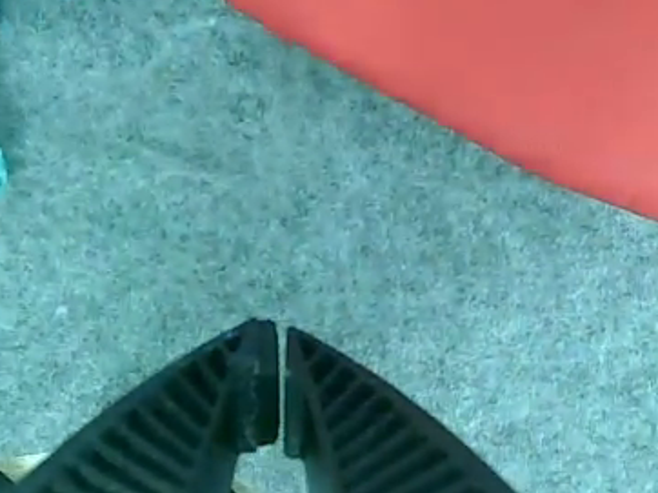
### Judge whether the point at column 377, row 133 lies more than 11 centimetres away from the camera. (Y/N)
Y.

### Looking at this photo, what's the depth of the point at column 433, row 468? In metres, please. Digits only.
0.101

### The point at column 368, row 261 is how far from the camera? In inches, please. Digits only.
9.6

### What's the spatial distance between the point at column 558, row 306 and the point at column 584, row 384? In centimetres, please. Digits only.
2.9

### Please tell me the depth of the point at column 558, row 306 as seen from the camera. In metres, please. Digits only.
0.252

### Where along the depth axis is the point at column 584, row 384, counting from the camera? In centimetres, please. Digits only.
26.1

